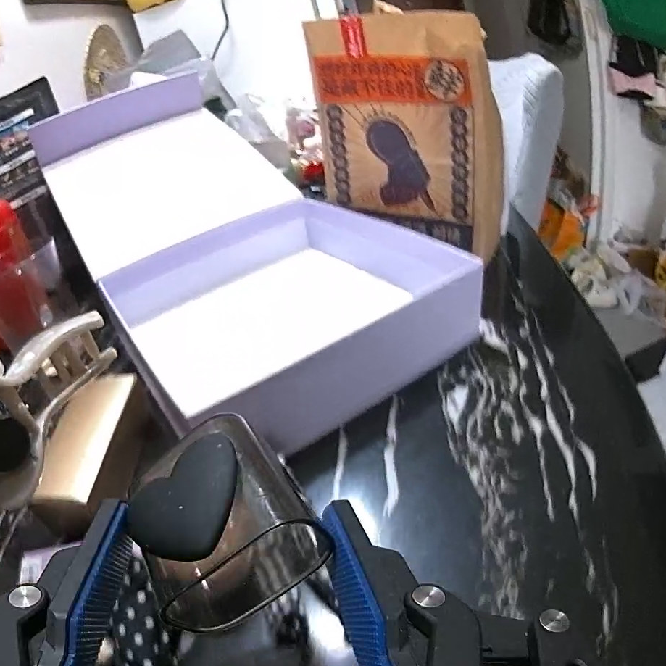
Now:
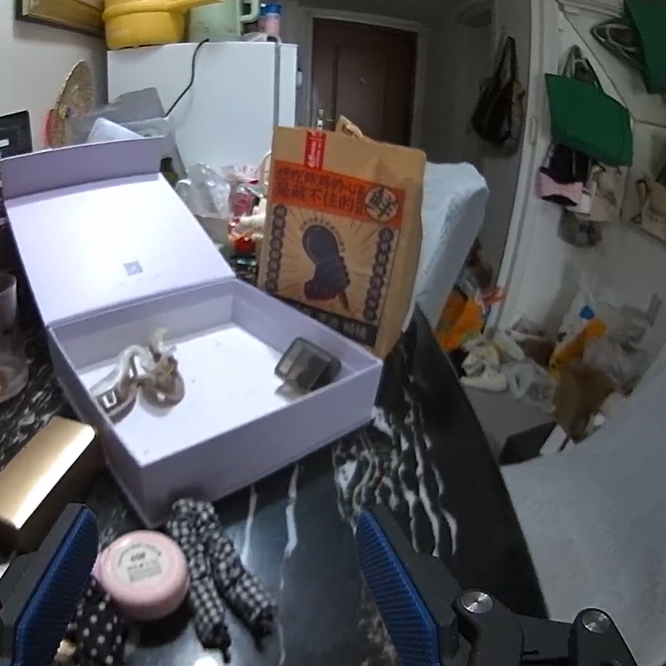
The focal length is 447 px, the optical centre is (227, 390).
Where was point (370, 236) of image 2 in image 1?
[441, 120]
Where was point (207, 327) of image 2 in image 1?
[283, 257]
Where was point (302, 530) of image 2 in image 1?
[406, 478]
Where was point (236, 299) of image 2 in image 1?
[309, 221]
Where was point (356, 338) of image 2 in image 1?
[449, 241]
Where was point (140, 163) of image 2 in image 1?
[180, 102]
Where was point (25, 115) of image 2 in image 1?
[43, 81]
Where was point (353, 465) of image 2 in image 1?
[464, 391]
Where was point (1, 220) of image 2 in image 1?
[42, 188]
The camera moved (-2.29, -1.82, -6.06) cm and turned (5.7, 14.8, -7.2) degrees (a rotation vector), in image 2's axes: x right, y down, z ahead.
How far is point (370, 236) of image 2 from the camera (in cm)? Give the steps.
Same point in image 1: (441, 120)
Lens distortion: too large to triangulate
Depth ≈ 39.0 cm
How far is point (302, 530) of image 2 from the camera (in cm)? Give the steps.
Same point in image 1: (406, 478)
Lens distortion: too large to triangulate
Depth ≈ 28.8 cm
